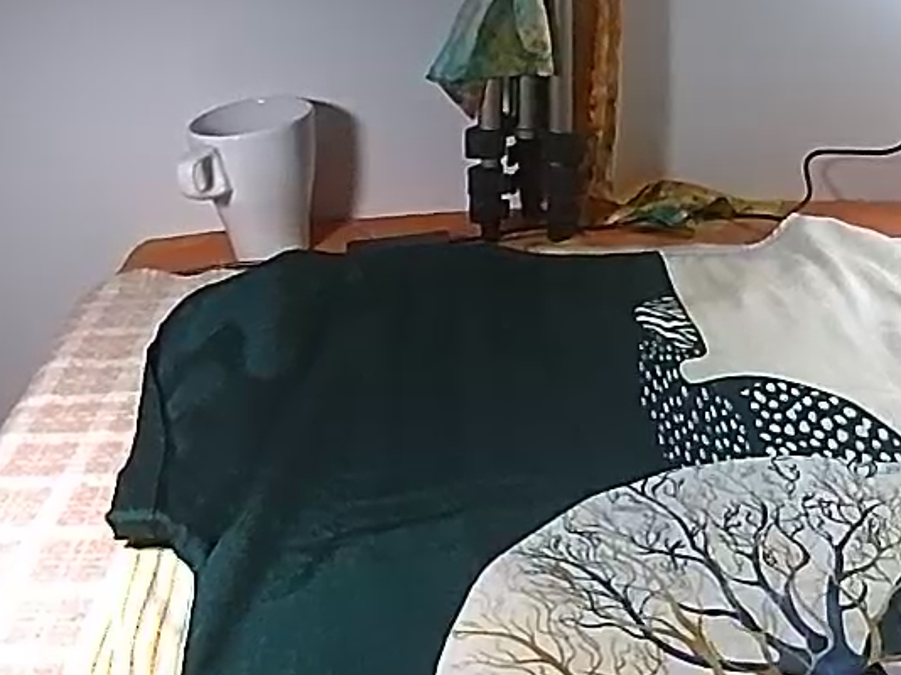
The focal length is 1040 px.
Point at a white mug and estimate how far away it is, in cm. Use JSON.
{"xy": [253, 152], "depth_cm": 65.1}
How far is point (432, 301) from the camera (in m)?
0.60
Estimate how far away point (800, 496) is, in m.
0.42
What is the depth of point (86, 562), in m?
0.44
